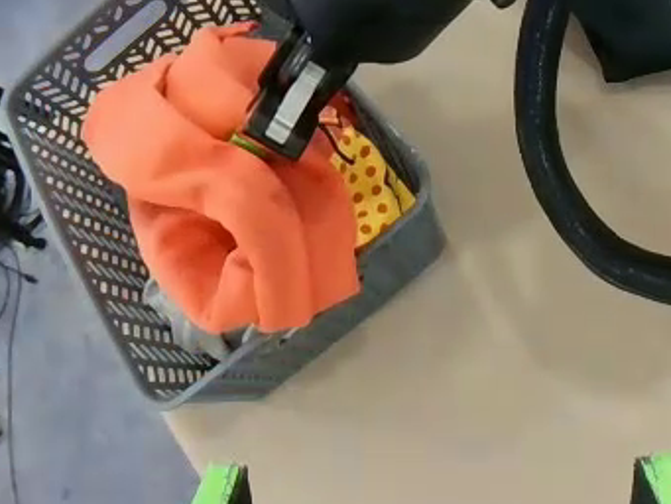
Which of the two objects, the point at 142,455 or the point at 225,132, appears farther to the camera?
the point at 142,455

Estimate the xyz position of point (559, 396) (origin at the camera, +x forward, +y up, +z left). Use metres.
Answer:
(0.468, -0.101, -0.154)

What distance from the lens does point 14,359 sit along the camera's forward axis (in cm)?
171.2

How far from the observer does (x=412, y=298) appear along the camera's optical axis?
0.518 m

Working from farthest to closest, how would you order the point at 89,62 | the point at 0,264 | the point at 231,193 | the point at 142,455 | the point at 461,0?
1. the point at 0,264
2. the point at 142,455
3. the point at 89,62
4. the point at 231,193
5. the point at 461,0

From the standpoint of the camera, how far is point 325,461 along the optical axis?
50.9cm

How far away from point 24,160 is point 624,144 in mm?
453

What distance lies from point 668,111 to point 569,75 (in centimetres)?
8.2

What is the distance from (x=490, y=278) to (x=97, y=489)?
1.359 m

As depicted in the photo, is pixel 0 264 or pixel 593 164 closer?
pixel 593 164

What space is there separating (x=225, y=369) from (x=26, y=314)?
59.39 inches

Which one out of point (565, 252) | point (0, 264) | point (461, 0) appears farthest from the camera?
point (0, 264)

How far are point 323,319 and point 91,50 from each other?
0.293 metres

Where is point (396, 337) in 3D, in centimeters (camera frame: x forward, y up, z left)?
(51.4, -6.2, -4.4)

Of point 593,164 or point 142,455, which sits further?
point 142,455

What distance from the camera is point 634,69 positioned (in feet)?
1.559

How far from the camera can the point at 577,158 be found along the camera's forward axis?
0.503 meters

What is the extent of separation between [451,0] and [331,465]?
36.5 centimetres

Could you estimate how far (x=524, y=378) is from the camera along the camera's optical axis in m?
0.479

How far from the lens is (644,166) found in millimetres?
486

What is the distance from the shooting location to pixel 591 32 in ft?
1.581

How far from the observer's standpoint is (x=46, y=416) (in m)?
1.642

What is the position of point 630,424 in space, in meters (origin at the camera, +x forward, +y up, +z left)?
(0.448, -0.119, -0.200)
